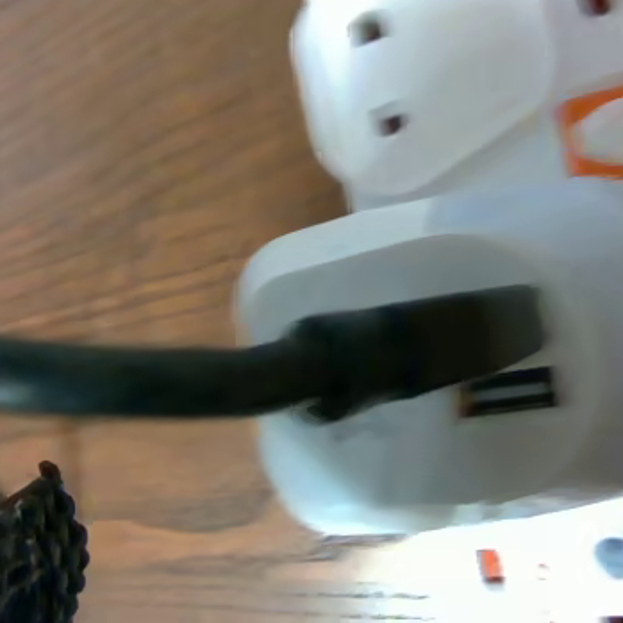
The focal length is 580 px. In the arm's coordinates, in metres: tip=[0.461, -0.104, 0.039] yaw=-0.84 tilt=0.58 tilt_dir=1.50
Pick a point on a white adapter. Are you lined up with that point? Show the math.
White adapter: pixel (404, 459)
Spot straight below the gripper: (343, 511)
Gap right in the picture ≈ 0.013 m
Gap up in the picture ≈ 0.013 m
Picture right, in the arm's axes = (cos(yaw), sin(yaw)) = (cos(-0.84), sin(-0.84)) = (0.667, -0.745)
Picture up, in the arm's axes = (-sin(yaw), cos(yaw)) = (0.745, 0.667)
Move = gap right * picture right + gap up * picture up = 0.013 * (0.667, -0.745) + 0.013 * (0.745, 0.667) = (0.018, -0.001) m
Goal = tip + move = (0.461, -0.104) + (0.018, -0.001) = (0.479, -0.105) m
Distance to move = sqrt(0.018^2 + (-0.001)^2) = 0.018 m
Lined up (within 0.02 m)? 0.018 < 0.02, so yes
